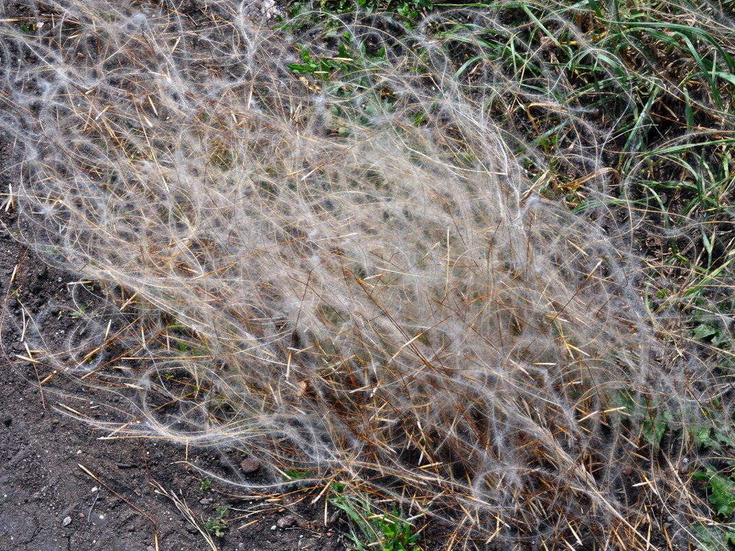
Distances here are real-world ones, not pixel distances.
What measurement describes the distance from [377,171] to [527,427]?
46.9 inches

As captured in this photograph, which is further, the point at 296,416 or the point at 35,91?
the point at 35,91

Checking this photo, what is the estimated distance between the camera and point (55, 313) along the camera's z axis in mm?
2311

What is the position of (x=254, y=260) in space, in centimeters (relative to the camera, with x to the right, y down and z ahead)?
(-46, -6, 214)

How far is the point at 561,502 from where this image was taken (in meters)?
2.02

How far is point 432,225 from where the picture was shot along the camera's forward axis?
213 centimetres

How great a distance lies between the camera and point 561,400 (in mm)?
2025

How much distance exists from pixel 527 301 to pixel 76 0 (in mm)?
2526

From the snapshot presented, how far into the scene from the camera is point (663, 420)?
2044 millimetres

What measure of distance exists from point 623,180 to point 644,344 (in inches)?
28.4

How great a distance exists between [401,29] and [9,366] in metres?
2.30

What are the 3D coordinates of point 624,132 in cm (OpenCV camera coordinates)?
(112, -62, 226)

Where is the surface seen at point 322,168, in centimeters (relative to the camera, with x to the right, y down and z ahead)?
(-19, -46, 225)

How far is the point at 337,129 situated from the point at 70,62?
53.6 inches

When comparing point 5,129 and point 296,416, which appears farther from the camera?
point 5,129

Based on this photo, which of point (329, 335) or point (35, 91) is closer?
point (329, 335)

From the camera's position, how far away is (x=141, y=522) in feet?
6.90

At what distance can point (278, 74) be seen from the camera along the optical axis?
8.12 feet

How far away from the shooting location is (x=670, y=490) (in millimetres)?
2053

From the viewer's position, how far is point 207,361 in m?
2.17

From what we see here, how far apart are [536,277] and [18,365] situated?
7.18ft
